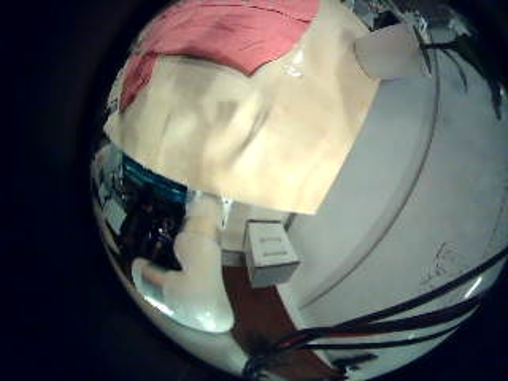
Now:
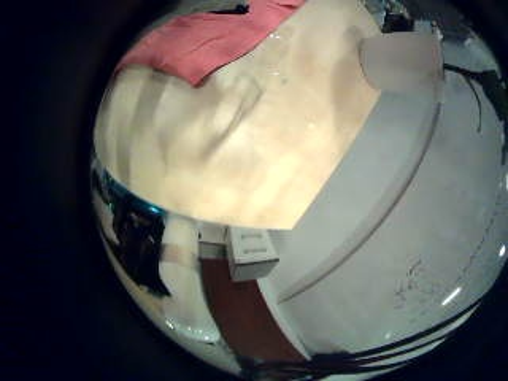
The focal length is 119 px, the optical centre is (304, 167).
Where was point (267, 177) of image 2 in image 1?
[291, 155]
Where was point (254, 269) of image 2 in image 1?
[274, 272]
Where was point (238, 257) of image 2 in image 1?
[258, 260]
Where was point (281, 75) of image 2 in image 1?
[298, 74]
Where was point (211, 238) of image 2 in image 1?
[231, 246]
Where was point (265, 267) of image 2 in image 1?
[286, 270]
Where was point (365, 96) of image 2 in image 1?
[366, 85]
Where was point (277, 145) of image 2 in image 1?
[298, 127]
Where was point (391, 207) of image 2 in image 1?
[408, 193]
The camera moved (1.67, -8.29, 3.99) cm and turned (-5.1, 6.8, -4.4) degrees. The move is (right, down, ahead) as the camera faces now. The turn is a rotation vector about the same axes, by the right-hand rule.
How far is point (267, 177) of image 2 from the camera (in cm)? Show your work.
In image 1: (291, 155)
Lens distortion: small
Without the rotation = (291, 155) rotated by (5.1, -6.8, 4.4) degrees = (278, 142)
Parallax in y = 142 - 177 = -35 px
Pixels from centre = 142 - 167 = -25 px
Depth = (focal length * move down - pixels from centre * move ahead) / parallax = (119 * (-8.29) - (-25) * 3.99) / (-35) = (-986.51 - (-99.75)) / (-35) = -886.76 / (-35) = 25.3 cm
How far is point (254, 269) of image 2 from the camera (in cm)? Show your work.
In image 1: (274, 272)
Lens distortion: too large to triangulate
Depth by eye: about 78.2 cm
